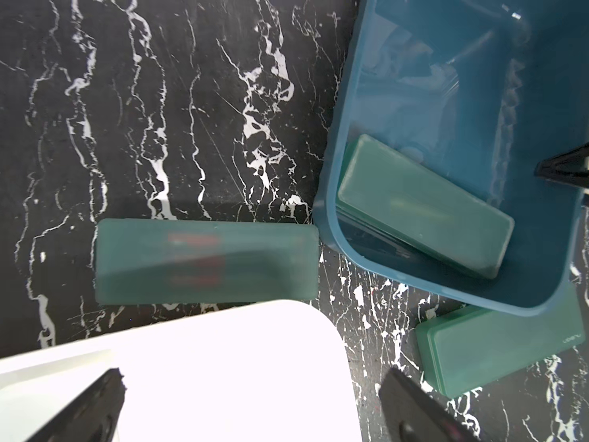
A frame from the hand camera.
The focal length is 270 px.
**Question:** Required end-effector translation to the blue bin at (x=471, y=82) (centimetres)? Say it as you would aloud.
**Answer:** right by twenty-five centimetres / up by nine centimetres / forward by twenty-nine centimetres

